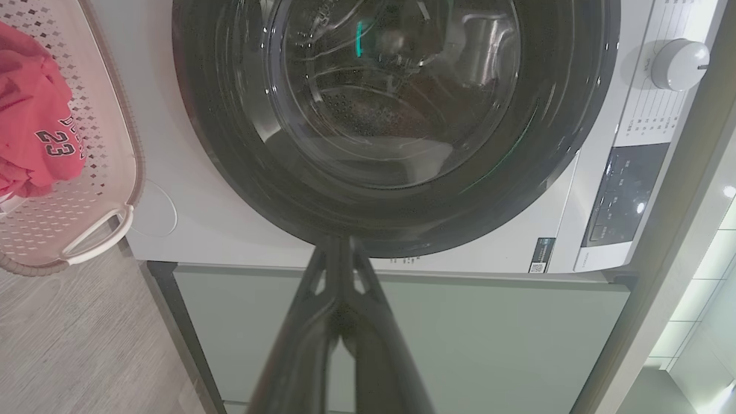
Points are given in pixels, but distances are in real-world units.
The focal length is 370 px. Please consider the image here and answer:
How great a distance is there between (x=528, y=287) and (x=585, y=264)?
9.4 cm

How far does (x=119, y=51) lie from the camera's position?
46.7 cm

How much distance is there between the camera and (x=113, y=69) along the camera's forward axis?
439mm

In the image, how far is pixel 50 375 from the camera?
0.495 m

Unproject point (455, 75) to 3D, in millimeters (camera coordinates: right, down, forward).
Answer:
(107, -162, 463)

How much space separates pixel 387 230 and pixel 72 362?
21.45 inches

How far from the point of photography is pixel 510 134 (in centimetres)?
45.9

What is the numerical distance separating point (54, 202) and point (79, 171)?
6.2 cm

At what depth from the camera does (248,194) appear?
1.624 feet

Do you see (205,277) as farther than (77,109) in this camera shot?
Yes

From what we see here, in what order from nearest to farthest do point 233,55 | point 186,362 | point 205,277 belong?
point 233,55
point 205,277
point 186,362

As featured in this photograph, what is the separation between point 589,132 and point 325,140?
332 millimetres

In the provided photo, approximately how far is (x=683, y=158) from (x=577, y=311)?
285 mm

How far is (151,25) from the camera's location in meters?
0.451

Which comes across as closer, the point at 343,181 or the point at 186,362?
the point at 343,181

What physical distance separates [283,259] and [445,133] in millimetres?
331

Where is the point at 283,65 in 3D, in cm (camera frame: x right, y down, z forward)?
(-11.2, -18.8, 49.0)

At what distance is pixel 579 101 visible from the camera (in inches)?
16.49

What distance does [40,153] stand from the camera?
41.1 centimetres

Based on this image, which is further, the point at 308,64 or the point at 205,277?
the point at 205,277

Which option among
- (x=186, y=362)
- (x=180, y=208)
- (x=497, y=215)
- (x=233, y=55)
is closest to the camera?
(x=233, y=55)

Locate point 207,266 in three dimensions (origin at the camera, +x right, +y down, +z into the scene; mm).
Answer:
(-305, 113, 676)

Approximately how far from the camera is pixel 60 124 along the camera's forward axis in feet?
1.311
